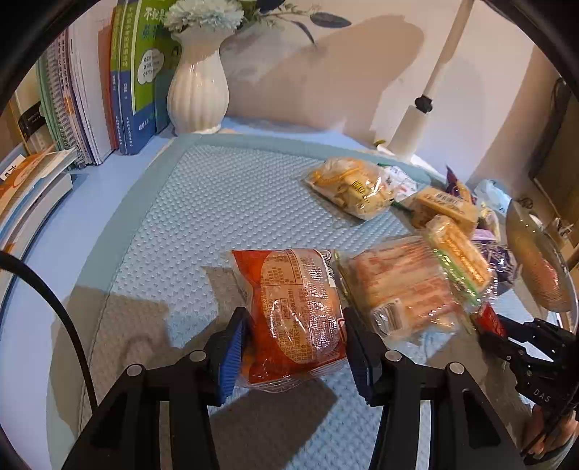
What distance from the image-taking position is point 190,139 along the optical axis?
24.2 centimetres

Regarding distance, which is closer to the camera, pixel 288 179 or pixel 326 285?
pixel 326 285

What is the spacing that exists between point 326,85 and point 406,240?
33.1 centimetres

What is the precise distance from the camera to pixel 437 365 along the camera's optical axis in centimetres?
13.0

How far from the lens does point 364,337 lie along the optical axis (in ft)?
0.286

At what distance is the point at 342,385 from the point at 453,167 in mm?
552

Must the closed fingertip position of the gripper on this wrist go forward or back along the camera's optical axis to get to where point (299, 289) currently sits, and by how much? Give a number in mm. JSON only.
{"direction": "back", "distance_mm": 26}

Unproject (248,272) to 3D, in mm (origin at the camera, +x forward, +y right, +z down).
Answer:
(111, -21, 9)

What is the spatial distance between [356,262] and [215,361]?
0.103 m

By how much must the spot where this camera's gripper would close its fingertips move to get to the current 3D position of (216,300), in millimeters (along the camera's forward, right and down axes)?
(1, -46, -7)

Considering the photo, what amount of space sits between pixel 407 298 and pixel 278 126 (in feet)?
1.167

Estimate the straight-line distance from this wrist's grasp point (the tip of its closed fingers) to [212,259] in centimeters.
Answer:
6.5

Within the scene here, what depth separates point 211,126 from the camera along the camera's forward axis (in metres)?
0.272

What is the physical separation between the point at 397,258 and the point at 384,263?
0.014m

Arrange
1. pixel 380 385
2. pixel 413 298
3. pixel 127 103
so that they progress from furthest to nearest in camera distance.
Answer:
1. pixel 127 103
2. pixel 413 298
3. pixel 380 385

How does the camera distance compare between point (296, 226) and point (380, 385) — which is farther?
point (296, 226)

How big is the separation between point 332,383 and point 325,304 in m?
0.053

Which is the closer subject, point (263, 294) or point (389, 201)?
point (263, 294)

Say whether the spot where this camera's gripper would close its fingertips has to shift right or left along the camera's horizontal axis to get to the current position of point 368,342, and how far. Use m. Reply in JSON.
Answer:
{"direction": "right", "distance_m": 0.033}

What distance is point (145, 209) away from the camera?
0.159 m

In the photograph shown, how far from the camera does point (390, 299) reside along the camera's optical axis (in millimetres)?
119

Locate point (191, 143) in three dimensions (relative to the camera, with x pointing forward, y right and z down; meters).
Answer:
(0.235, -0.125, -0.141)

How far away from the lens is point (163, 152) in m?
0.215

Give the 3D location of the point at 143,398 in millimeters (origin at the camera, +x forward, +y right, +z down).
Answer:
(50, -49, 47)

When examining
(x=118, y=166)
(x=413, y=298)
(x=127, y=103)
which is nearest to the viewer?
(x=413, y=298)

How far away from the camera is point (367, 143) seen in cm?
39.2

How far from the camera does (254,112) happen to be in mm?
355
